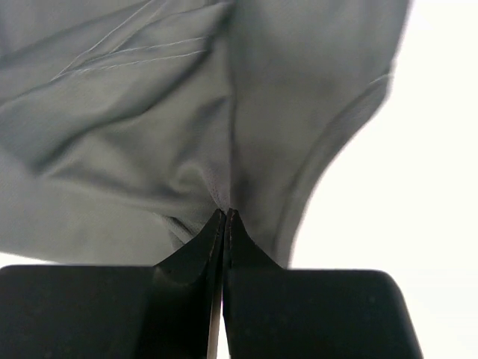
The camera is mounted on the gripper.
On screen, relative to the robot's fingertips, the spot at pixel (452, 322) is lower.
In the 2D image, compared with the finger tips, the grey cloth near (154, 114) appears higher.
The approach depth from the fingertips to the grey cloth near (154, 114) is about 52 mm.
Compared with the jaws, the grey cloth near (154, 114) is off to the left.
